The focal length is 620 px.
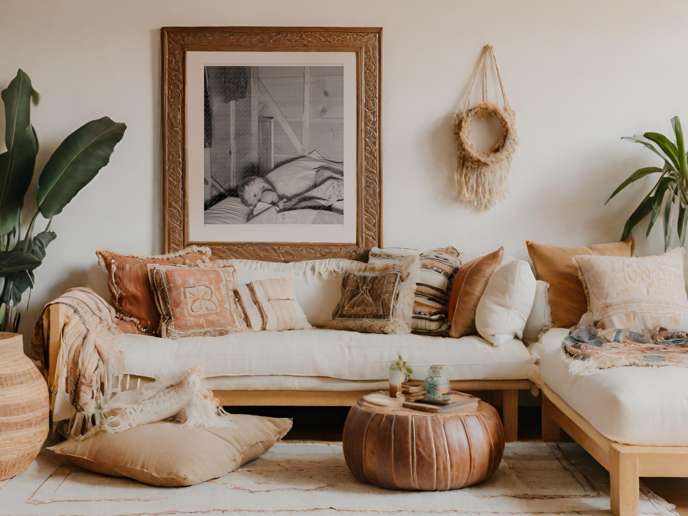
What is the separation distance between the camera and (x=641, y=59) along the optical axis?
3.67 m

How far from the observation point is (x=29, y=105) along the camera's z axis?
3521mm

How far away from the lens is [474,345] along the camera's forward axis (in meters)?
2.92

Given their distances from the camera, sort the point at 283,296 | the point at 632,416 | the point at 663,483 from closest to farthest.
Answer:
the point at 632,416 < the point at 663,483 < the point at 283,296

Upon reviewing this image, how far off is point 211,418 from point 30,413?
0.69 metres

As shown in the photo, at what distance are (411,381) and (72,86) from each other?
2664 millimetres

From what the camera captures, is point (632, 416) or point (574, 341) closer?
point (632, 416)

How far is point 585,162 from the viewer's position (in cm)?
370

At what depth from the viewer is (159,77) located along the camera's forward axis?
370 centimetres

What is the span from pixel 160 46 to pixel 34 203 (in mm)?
1204

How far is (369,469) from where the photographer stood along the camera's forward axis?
221cm

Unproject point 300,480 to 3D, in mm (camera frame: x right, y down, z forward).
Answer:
(-165, 842, 2342)

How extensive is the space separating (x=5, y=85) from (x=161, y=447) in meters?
2.60

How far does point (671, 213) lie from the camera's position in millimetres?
3703

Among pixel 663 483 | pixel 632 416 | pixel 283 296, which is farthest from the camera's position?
pixel 283 296

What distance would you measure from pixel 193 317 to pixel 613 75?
2781mm

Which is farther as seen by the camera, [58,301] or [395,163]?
[395,163]

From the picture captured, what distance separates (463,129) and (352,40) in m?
0.84

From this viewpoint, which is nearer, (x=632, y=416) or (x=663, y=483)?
(x=632, y=416)

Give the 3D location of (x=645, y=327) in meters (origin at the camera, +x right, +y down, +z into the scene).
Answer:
(1.39, 0.32, 2.87)

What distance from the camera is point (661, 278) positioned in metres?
3.00

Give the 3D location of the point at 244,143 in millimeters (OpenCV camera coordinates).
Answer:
(-593, -681, 3686)

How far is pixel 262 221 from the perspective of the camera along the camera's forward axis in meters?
3.71
